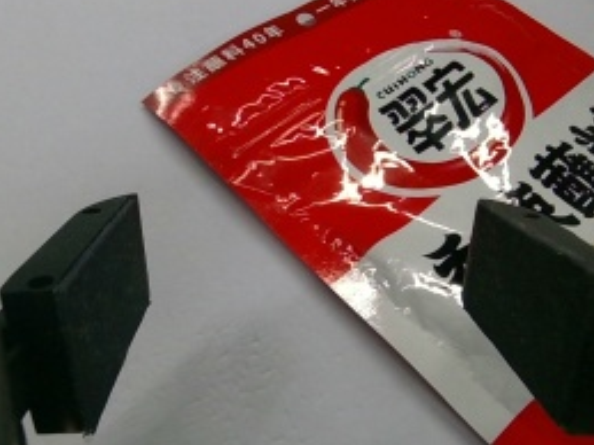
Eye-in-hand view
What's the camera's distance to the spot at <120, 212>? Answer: 10 centimeters
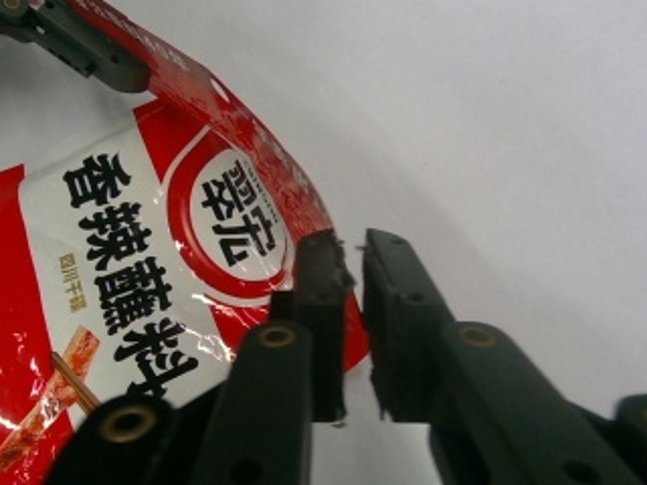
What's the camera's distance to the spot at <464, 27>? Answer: 20 centimeters
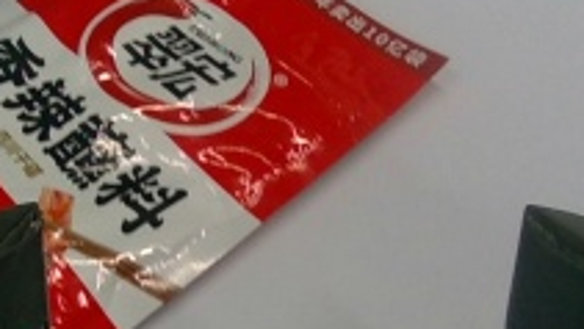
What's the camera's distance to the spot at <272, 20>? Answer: 26 centimeters
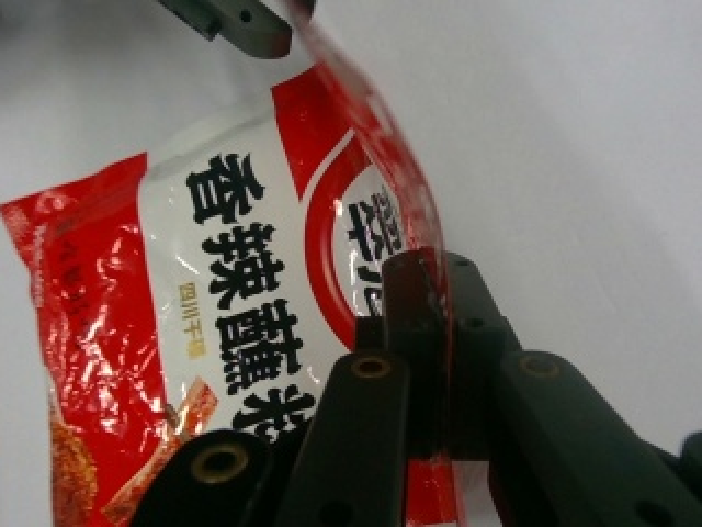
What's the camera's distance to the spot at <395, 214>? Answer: 15 centimeters
